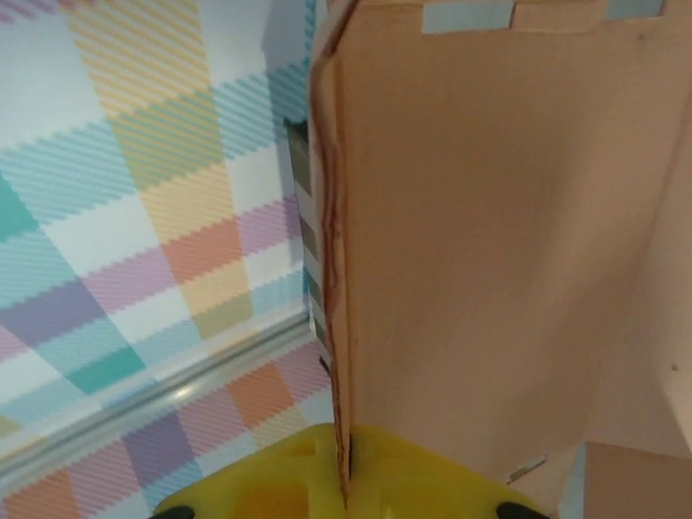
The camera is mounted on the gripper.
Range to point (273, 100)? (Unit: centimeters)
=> 45.2 cm from the camera.
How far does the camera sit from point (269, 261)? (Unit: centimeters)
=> Looks like 66.7 cm.
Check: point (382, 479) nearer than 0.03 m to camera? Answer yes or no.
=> No.
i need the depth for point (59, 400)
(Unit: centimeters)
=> 65.3 cm.
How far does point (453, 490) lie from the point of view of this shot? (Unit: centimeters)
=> 6.8 cm, roughly.
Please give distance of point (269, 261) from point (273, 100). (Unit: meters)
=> Straight line: 0.265 m.
